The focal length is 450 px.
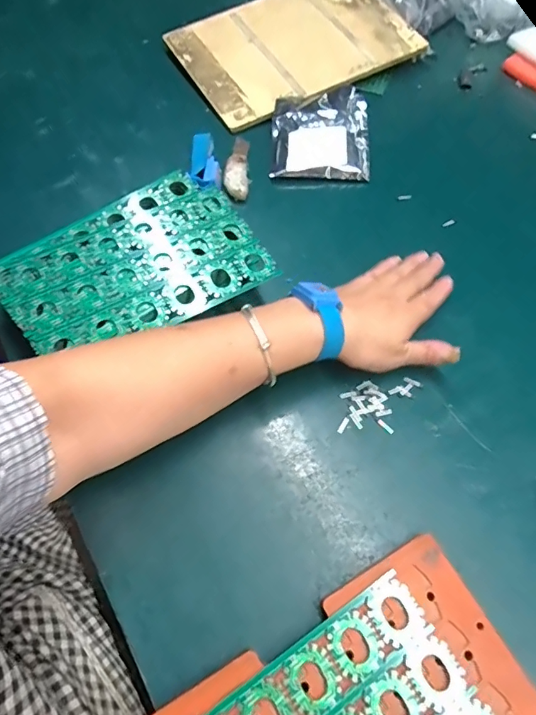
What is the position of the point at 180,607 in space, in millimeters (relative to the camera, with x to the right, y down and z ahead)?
(-63, 178, 329)

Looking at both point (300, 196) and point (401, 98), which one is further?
point (401, 98)

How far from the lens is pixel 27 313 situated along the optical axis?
1.199 feet

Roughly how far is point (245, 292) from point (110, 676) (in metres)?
0.310

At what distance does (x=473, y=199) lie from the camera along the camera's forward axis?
0.515 metres

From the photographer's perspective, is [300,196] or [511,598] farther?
[300,196]

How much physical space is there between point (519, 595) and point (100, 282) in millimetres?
404

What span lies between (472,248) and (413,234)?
6.3cm

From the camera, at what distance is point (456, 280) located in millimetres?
466

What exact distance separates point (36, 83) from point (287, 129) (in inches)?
14.39

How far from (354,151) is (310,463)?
14.42 inches

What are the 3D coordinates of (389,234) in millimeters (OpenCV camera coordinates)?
(132, -134, 493)

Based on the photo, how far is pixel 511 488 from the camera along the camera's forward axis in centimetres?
36.7

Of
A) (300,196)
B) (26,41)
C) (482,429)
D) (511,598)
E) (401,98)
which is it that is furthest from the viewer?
(26,41)

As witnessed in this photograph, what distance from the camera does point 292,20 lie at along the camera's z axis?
646mm

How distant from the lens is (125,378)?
0.980 feet

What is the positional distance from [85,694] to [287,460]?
0.209 metres

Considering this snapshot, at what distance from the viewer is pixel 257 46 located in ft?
2.048

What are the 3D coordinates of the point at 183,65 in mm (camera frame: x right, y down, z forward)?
(-116, -398, 612)

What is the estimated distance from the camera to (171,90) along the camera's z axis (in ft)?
1.943

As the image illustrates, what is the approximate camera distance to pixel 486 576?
1.107 ft

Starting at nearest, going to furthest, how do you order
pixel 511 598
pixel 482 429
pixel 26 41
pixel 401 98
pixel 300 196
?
pixel 511 598
pixel 482 429
pixel 300 196
pixel 401 98
pixel 26 41

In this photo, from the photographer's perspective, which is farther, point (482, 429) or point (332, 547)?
point (482, 429)
